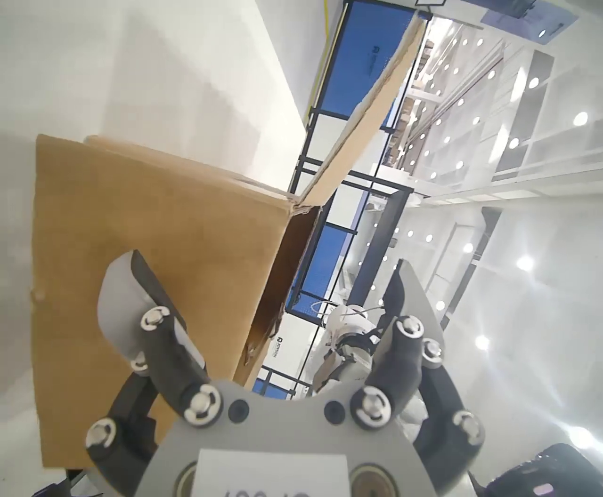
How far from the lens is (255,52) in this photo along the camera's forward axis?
305 mm

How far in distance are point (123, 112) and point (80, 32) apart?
0.185 ft

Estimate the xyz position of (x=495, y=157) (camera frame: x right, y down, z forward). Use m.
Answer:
(4.129, -1.896, 4.223)

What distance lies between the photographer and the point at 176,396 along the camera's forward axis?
0.063 meters

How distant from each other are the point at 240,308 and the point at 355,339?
323 millimetres

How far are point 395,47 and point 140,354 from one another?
3.754 m

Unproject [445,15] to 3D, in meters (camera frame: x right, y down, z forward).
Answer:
(1.868, -2.815, 2.372)

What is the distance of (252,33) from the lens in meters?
0.279

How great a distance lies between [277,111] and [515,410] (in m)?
5.241

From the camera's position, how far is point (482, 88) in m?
4.720

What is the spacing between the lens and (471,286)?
4.617 m

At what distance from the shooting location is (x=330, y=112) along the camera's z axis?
286.4cm

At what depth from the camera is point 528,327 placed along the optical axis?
3.397 metres

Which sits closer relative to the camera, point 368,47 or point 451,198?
point 368,47

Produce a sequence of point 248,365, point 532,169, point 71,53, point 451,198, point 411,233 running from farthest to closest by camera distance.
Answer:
point 411,233
point 451,198
point 532,169
point 248,365
point 71,53

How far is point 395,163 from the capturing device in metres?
6.314

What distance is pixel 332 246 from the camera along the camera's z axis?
3.270 m

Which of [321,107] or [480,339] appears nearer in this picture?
[321,107]

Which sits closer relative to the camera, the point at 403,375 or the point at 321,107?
the point at 403,375

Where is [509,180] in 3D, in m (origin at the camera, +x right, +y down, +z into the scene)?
(4.178, -1.370, 3.984)

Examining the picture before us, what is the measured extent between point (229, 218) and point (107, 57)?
144 mm

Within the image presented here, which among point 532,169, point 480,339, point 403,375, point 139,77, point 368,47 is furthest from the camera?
point 480,339

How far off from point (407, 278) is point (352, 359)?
0.292m
